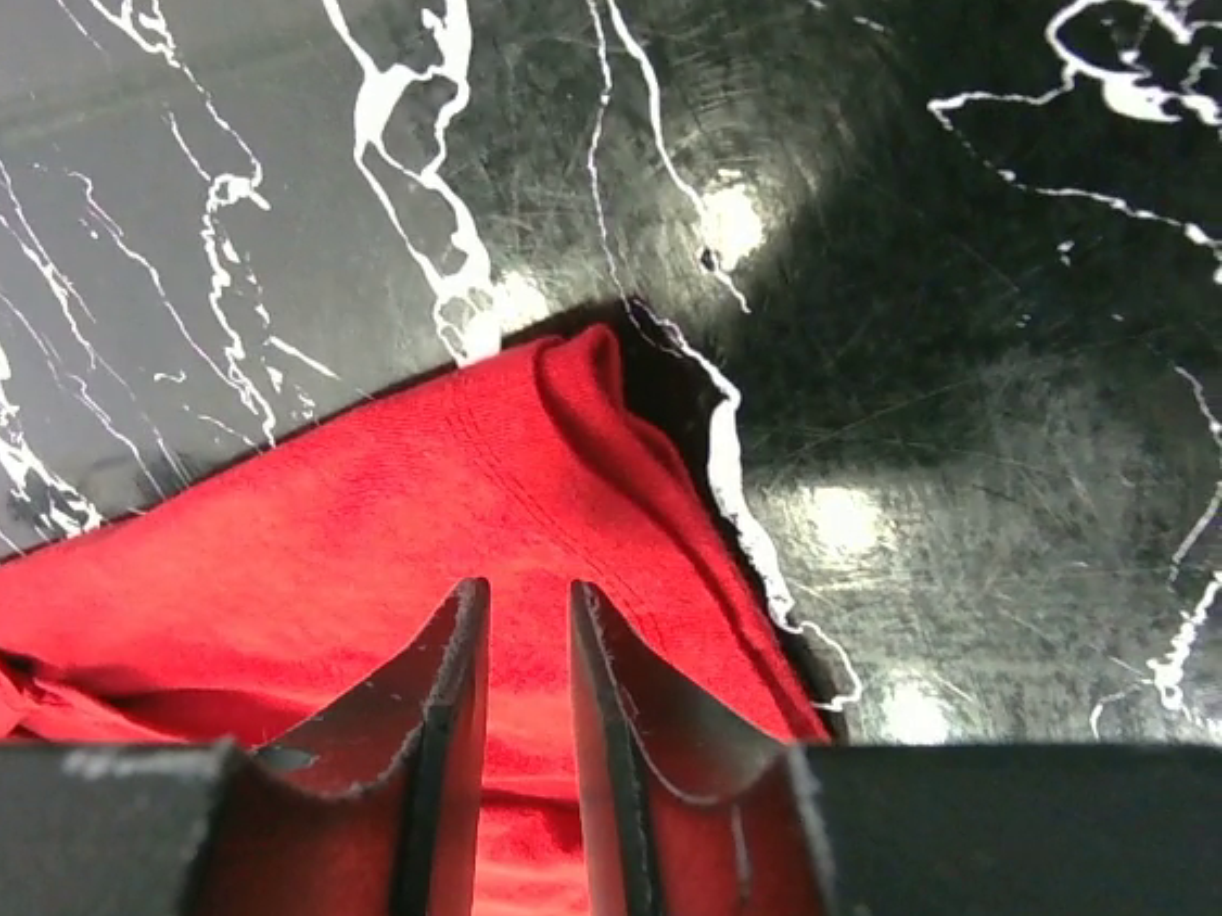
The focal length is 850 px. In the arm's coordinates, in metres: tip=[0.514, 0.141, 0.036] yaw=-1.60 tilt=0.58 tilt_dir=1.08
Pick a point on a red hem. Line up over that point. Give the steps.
Red hem: pixel (584, 474)
Where the gripper would land: (577, 537)
Offset right in the picture ≈ 0.003 m
Offset up in the picture ≈ 0.017 m
Picture right, in the arm's axes = (cos(yaw), sin(yaw)) = (cos(-1.60), sin(-1.60)) = (-0.029, -1.000)
Picture up, in the arm's axes = (-sin(yaw), cos(yaw)) = (1.000, -0.029)
Move = offset right × picture right + offset up × picture up = 0.003 × (-0.029, -1.000) + 0.017 × (1.000, -0.029) = (0.017, -0.003) m
Target = tip + move = (0.514, 0.141) + (0.017, -0.003) = (0.531, 0.138) m
Length of the move = √(0.017² + (-0.003)²) = 0.017 m
Lined up to begin with (within 0.02 m)? 0.017 < 0.02, so yes
